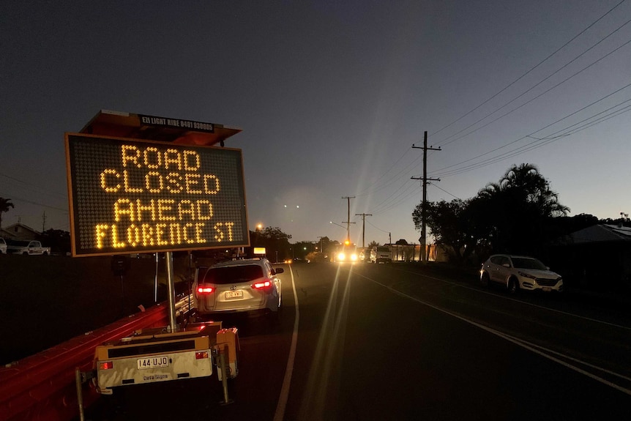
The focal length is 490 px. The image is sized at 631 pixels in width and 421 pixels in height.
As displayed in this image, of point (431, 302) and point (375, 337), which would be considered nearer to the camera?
point (375, 337)

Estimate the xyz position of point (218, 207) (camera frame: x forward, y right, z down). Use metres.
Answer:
(6.59, -1.30, -0.04)

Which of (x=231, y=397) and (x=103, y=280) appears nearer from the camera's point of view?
(x=231, y=397)

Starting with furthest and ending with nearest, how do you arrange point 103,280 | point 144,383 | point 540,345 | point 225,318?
1. point 103,280
2. point 225,318
3. point 540,345
4. point 144,383

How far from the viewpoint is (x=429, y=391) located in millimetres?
6566

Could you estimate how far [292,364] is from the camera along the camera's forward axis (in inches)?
326

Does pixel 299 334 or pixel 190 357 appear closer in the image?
pixel 190 357

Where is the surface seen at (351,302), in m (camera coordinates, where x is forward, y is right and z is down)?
(17.36, 1.25, 3.22)

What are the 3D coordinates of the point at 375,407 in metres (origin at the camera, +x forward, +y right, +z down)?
(5.95, 0.73, 2.38)

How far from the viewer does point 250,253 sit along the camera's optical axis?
3412 cm

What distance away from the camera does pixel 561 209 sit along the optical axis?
104ft

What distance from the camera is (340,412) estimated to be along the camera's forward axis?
19.0ft

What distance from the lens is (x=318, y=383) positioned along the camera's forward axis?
705 centimetres

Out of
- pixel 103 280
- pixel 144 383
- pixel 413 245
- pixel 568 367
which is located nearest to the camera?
pixel 144 383

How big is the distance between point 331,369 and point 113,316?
41.0ft

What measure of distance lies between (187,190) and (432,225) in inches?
1861

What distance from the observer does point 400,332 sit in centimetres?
1117

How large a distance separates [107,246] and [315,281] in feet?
73.4

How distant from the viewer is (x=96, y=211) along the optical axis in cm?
566

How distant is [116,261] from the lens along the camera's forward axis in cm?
1255

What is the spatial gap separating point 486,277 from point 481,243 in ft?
60.0

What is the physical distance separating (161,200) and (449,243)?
4726 cm

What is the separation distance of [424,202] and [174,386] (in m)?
40.8
